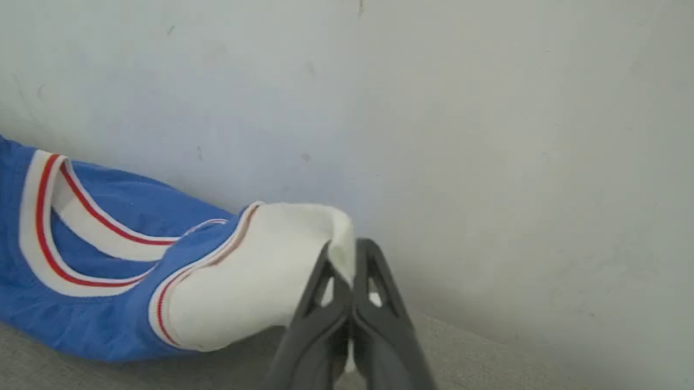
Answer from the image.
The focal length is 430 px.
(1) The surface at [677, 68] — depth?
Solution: about 275 millimeters
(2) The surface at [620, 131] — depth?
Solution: about 308 millimeters
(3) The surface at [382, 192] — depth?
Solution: about 416 millimeters
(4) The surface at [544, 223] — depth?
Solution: about 371 millimeters
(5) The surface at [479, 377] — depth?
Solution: about 308 millimeters
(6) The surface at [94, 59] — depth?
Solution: about 455 millimeters
